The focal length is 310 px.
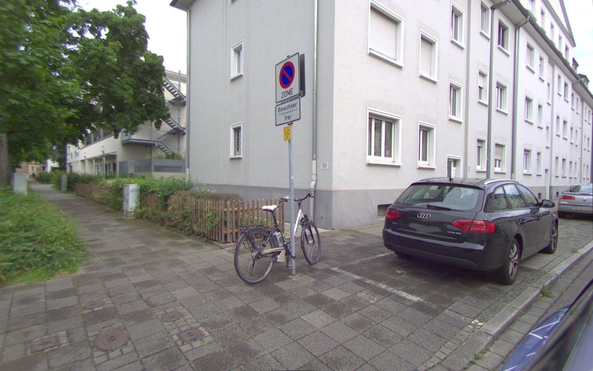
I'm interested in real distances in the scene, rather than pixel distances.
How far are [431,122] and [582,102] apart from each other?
102 ft

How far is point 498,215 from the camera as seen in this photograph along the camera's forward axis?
13.1ft

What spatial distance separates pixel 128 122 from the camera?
16.1 m

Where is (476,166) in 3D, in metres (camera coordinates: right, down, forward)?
(8.31, -0.66, 13.89)

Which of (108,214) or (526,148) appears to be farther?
(526,148)

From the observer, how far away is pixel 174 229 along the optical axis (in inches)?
307

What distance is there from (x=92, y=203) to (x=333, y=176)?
1315 centimetres

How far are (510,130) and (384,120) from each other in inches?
457

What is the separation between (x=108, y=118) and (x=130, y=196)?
33.5ft

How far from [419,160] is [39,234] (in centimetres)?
1038

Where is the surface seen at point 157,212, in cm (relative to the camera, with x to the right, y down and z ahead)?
(-379, 82, 860)

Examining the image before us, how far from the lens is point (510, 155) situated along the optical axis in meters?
16.9

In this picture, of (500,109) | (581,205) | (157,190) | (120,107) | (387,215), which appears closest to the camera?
(387,215)

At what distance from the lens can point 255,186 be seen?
1083cm

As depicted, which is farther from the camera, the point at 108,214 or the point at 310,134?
the point at 108,214

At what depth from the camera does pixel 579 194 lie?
11965 millimetres

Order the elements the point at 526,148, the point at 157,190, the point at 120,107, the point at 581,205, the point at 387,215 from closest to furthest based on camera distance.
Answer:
the point at 387,215 < the point at 157,190 < the point at 581,205 < the point at 120,107 < the point at 526,148

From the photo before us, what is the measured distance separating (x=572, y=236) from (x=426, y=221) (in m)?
6.93

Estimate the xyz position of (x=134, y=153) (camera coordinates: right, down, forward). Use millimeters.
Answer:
(-15018, -2580, 29056)

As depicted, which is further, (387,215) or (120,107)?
(120,107)

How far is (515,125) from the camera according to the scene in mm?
17283

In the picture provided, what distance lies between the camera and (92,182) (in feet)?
57.8

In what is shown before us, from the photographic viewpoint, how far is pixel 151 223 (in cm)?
882
